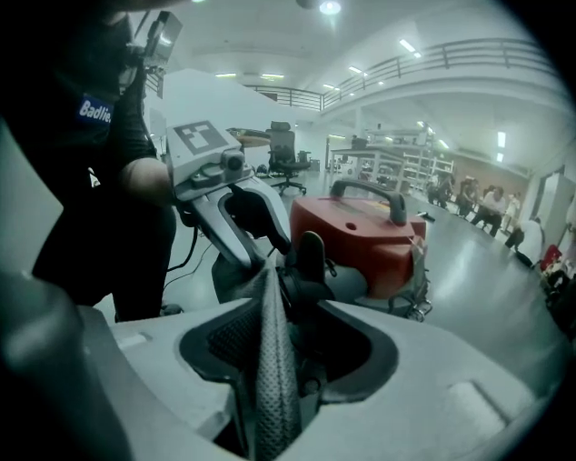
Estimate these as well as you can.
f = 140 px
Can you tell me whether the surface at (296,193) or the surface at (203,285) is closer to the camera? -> The surface at (203,285)
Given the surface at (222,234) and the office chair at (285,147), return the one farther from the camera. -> The office chair at (285,147)
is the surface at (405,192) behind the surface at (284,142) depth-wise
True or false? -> True
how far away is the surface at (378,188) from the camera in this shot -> 18 centimeters
